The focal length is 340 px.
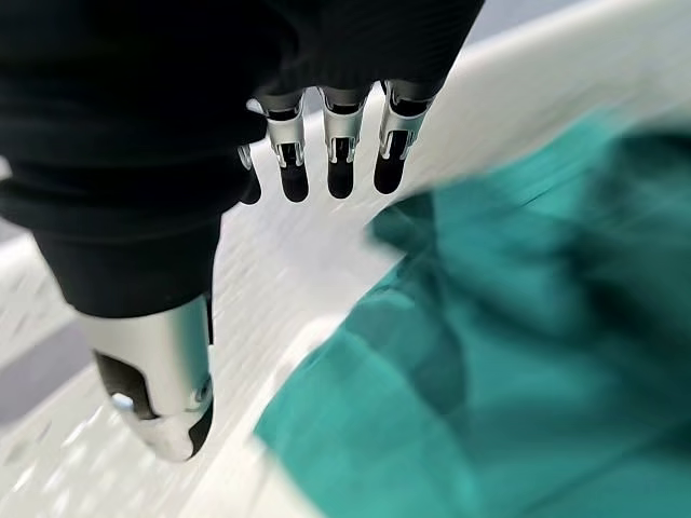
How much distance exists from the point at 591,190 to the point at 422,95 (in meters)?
0.084

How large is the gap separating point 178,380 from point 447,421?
98mm

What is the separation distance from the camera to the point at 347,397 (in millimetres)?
167

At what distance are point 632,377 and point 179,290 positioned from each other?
13.2 cm

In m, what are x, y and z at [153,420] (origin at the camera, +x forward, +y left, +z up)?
(0.074, 0.038, -0.031)

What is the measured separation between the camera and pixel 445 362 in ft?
0.441

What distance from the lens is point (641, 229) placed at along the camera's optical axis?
11.7 centimetres

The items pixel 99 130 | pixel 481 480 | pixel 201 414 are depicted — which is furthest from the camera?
pixel 481 480

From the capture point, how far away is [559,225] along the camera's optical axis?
0.132 m

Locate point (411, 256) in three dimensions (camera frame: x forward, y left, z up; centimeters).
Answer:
(15.3, -3.7, 0.9)

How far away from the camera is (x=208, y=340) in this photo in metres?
0.082

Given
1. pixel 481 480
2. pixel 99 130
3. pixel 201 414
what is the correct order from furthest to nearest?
pixel 481 480 > pixel 201 414 > pixel 99 130

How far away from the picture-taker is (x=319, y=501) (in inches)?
6.23

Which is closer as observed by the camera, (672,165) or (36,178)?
(36,178)

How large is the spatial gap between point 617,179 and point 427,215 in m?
0.070

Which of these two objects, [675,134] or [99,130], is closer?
[99,130]

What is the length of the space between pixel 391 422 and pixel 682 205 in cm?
12.6

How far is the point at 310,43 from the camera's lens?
63mm

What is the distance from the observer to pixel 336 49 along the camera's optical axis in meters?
0.066

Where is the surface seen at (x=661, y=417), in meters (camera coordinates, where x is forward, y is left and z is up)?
(0.098, -0.097, -0.041)

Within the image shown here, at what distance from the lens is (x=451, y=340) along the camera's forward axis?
134 millimetres

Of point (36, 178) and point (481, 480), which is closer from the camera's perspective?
point (36, 178)

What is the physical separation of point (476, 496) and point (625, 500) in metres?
0.042
